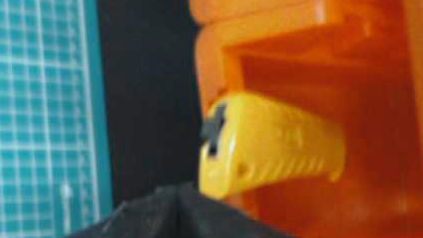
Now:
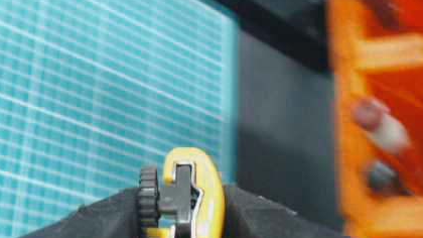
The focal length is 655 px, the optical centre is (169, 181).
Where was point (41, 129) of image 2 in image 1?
out of view
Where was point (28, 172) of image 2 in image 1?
out of view
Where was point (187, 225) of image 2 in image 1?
moved
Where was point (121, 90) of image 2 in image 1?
out of view
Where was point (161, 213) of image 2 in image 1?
moved
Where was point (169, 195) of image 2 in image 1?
moved
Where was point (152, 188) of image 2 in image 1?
moved
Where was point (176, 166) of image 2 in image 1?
moved
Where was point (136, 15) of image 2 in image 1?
out of view
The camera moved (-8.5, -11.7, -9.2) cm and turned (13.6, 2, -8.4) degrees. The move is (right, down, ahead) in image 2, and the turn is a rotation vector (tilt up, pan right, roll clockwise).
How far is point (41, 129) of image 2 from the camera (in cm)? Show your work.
In image 1: out of view, so can't triangulate
Depth by eye ~ 43.4 cm
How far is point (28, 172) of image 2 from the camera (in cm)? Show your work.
In image 1: out of view, so can't triangulate
Depth by eye ~ 42.1 cm
